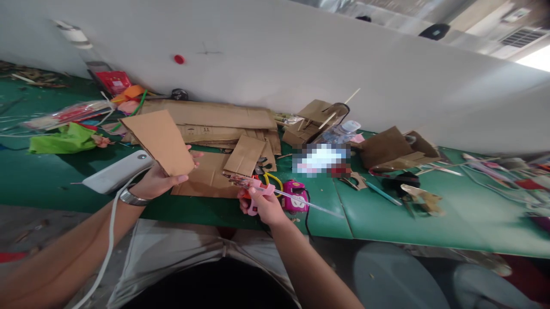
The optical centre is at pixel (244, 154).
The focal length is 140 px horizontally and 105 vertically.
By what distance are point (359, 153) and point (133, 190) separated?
773 millimetres

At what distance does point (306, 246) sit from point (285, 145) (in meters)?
0.389

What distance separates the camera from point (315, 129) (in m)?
0.454

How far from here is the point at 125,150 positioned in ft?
1.307

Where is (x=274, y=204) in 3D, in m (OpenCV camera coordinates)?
(0.066, 0.145, 0.296)

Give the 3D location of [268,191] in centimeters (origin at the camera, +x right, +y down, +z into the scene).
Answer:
(5.2, 10.6, 29.1)

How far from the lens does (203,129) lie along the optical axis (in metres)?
0.474

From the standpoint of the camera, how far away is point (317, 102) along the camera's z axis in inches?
15.07

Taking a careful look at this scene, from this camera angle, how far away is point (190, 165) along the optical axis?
32.4 cm

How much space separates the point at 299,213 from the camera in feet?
1.181

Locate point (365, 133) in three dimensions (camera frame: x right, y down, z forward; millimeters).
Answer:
(648, -149, 718)

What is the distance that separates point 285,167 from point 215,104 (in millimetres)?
454

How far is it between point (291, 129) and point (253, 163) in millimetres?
205

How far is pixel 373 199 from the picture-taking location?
44.5cm

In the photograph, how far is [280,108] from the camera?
25.29 inches

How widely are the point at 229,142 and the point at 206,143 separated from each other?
0.079 metres

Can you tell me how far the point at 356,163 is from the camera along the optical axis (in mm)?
550

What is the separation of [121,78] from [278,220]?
799 millimetres
